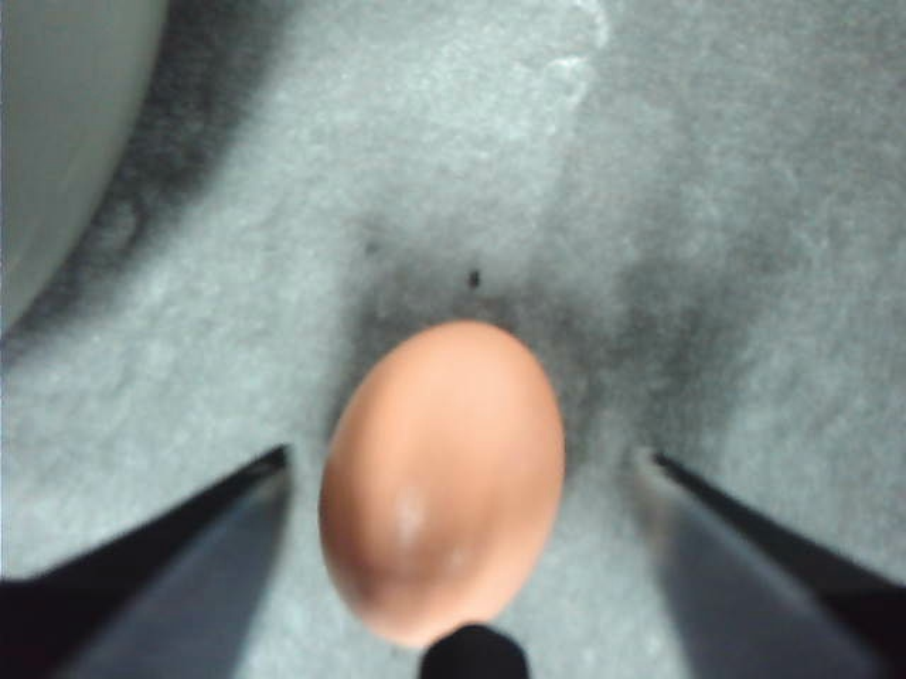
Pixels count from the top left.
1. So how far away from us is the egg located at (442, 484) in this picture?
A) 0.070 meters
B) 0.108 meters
B) 0.108 meters
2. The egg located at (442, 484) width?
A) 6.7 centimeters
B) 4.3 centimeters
B) 4.3 centimeters
